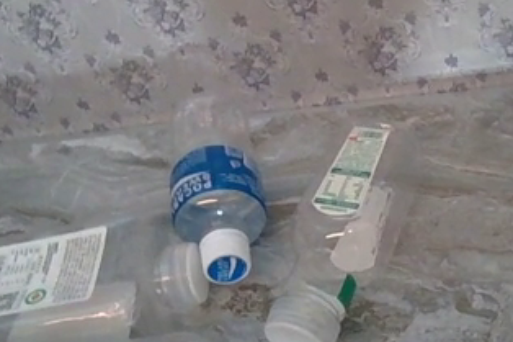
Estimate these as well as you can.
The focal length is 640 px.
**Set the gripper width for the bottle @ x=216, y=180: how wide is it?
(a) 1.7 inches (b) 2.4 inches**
b

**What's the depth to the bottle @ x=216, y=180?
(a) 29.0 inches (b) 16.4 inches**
b

